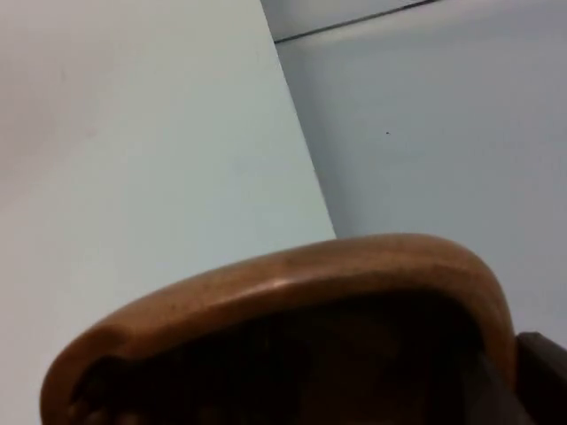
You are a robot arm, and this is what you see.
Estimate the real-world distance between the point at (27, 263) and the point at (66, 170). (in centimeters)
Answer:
Somewhere around 6cm.
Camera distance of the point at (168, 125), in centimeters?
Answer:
It's 42cm away.
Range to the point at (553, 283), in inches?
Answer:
Roughly 21in from the viewpoint.
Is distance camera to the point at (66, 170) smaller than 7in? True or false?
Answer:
False.
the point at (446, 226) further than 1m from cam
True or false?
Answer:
False.
